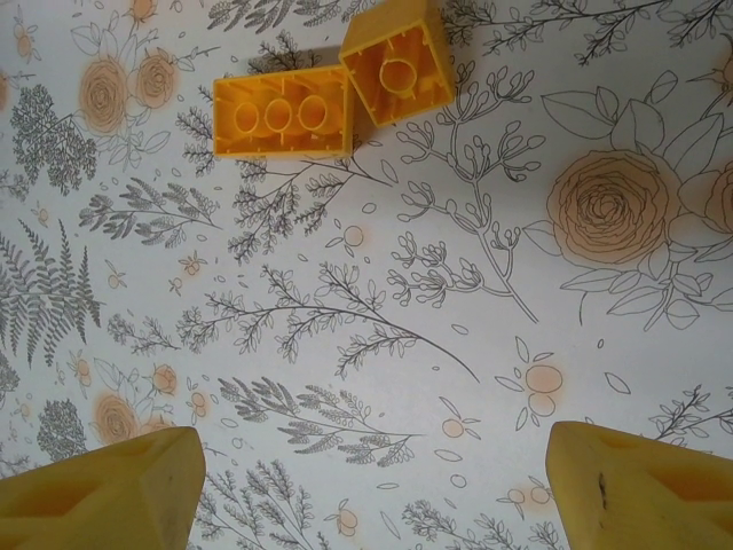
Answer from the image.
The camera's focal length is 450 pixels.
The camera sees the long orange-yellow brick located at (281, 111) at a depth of 17.9 cm.
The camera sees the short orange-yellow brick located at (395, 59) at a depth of 15.3 cm.
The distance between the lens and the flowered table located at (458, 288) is 17.6 cm.
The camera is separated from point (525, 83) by 15.7 cm.
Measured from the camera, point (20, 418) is 32.0 cm away.
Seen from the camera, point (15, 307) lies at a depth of 30.6 cm.
